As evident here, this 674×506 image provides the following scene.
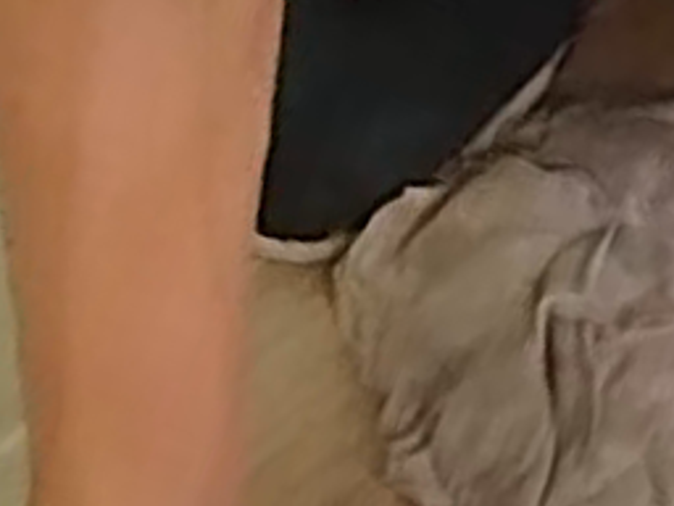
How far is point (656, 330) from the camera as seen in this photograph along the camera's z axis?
504 mm

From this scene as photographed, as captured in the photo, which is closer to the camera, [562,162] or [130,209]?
[130,209]

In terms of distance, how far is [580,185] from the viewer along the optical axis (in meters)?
0.526

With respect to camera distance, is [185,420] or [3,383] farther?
[3,383]

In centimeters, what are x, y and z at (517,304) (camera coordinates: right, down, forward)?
(5.6, 1.6, 51.5)

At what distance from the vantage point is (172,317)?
39.7cm

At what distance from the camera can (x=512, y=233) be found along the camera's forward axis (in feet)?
1.720

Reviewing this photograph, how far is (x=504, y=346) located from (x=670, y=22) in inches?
5.34

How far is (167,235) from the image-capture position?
39.2 centimetres

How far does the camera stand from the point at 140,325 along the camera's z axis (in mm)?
394

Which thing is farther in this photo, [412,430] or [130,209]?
[412,430]

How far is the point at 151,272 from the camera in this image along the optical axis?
39.2 centimetres

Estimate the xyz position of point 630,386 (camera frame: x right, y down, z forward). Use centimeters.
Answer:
(8.9, 4.0, 50.0)

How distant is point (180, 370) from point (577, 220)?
169 millimetres

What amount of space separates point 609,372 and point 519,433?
3.3 centimetres

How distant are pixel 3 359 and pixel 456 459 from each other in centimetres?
15.1

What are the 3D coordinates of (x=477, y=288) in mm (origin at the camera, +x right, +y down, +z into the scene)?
(44, 11, 522)

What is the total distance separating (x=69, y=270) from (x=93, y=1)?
61 mm

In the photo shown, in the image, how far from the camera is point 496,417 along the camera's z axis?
1.656 ft

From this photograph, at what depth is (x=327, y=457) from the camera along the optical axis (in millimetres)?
524
